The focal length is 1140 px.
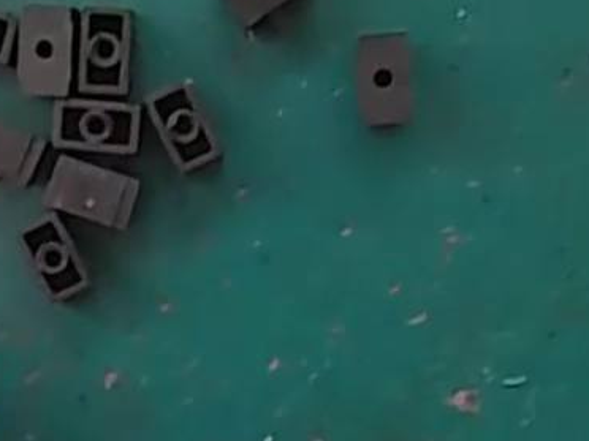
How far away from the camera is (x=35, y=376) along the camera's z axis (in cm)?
25.4

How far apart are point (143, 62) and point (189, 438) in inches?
3.38

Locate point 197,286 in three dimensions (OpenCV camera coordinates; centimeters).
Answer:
(-2.2, 1.5, 25.5)

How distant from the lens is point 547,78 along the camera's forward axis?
256 millimetres

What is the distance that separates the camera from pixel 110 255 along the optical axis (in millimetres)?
251

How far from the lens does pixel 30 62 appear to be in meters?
0.236

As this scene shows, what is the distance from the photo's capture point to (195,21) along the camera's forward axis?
249mm

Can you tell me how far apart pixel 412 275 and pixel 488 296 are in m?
0.018

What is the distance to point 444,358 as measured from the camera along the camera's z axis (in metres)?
0.262

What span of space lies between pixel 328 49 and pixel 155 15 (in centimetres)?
3.8

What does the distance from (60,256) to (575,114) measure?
117 mm

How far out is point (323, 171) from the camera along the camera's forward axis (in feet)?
0.837

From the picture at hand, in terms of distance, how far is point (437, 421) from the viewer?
0.862 feet

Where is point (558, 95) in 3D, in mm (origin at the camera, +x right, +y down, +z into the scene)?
(57, -27, 256)

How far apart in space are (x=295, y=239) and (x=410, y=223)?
26mm

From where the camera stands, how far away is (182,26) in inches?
9.82

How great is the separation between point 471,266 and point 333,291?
0.031 m

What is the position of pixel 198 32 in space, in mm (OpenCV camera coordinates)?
(-21, -41, 250)
